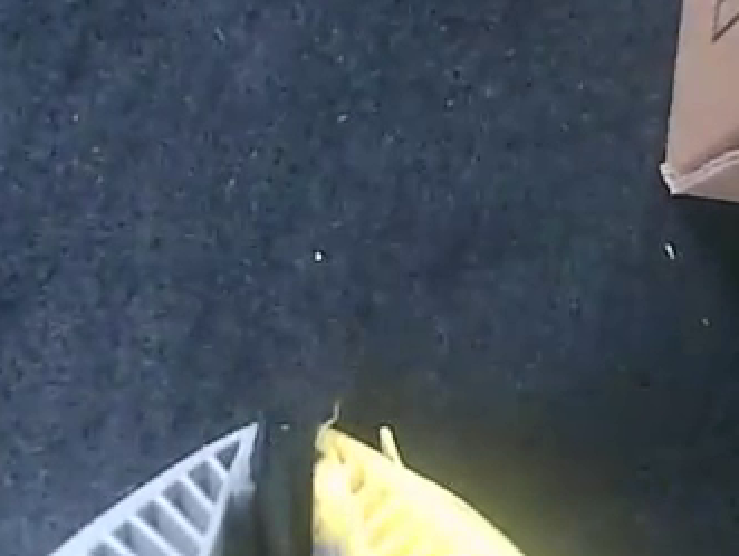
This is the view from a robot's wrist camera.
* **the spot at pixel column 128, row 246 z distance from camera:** 13.8 centimeters
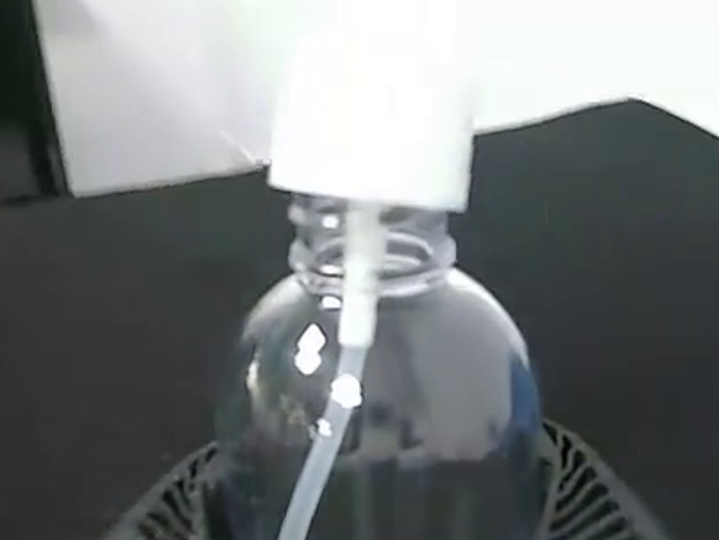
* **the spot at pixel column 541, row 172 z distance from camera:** 41.5 centimeters
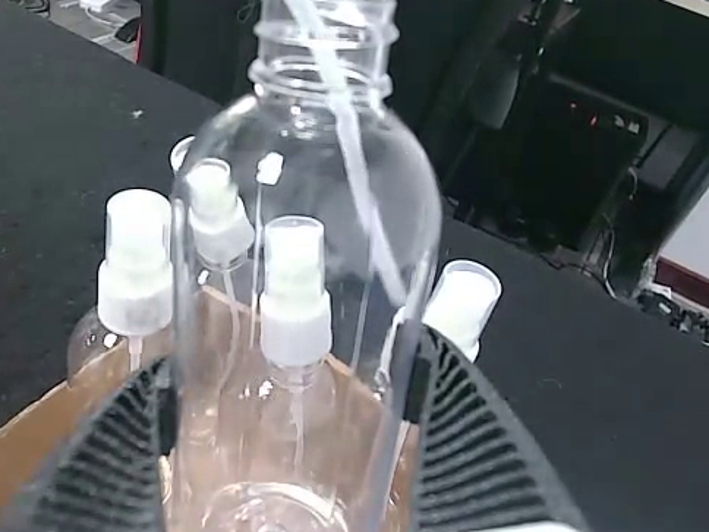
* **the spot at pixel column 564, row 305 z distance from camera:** 38.6 centimeters
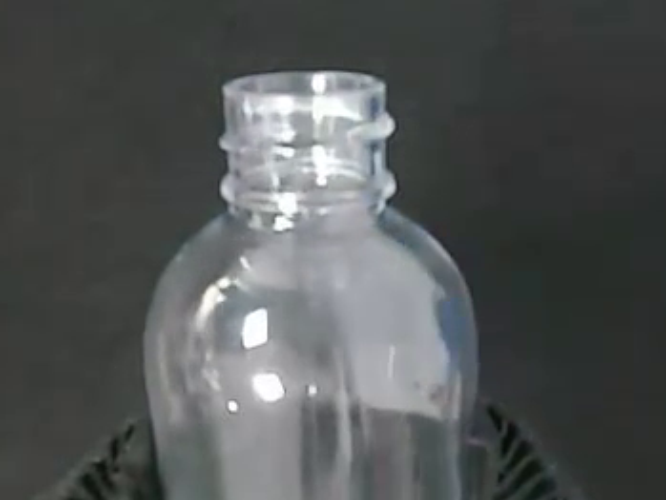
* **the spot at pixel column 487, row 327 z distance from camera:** 21.2 centimeters
